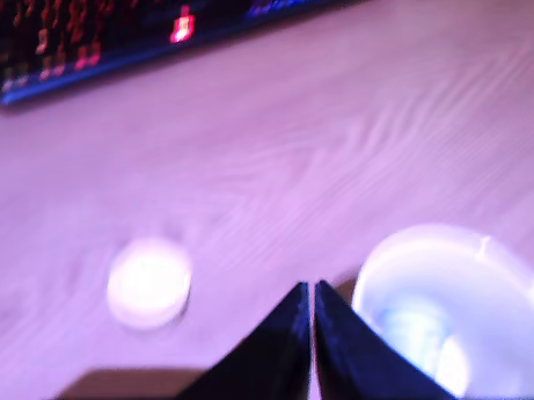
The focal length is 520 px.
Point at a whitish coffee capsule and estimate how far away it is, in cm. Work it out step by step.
Position in the image: (150, 283)
Endpoints: (108, 278), (189, 288)
Span in the image = √((189 − 108)² + (288 − 278)²) = 82 px
Physical span ≈ 3.7 cm
Depth = focal length × physical span ÷ span in the image = 520 × 3.7 ÷ 82 = 23.5 cm
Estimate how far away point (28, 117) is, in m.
0.351
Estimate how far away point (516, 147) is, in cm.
38.4
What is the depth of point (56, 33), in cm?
35.4
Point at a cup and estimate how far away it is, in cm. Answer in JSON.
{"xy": [460, 322], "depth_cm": 24.9}
